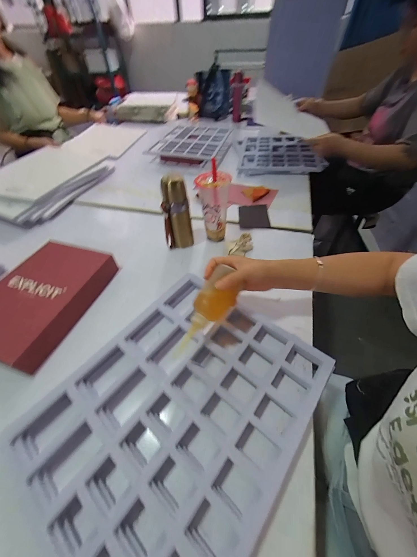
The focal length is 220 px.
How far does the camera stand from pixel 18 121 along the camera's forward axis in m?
1.169

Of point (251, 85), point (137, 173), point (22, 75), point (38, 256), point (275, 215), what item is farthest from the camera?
point (251, 85)

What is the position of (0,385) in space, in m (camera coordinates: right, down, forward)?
(-0.429, 0.221, 0.446)

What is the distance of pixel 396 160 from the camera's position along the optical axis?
81.8 centimetres

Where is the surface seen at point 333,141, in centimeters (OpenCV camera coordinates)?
(44.8, -49.3, 77.8)

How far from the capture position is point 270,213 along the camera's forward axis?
2.419ft

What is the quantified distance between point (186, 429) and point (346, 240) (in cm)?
166.2

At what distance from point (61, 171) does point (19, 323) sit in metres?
1.120

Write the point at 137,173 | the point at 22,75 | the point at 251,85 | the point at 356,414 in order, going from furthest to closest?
the point at 251,85 > the point at 22,75 > the point at 137,173 > the point at 356,414

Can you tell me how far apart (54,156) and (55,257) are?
37.02 inches

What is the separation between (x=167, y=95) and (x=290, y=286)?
255.9 centimetres

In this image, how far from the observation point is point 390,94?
2.788 ft

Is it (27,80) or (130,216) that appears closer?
(130,216)

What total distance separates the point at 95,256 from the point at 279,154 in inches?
36.71

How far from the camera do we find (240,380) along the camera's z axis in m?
0.387

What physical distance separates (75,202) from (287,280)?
852mm

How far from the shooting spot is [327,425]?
0.451 meters

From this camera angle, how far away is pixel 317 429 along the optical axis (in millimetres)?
459

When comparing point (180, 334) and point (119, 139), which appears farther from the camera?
point (119, 139)

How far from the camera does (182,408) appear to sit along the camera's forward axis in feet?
1.089

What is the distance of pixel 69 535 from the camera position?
267 mm

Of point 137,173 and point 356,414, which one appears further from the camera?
point 137,173

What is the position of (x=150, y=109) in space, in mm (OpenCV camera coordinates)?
(-462, -1348, 1730)
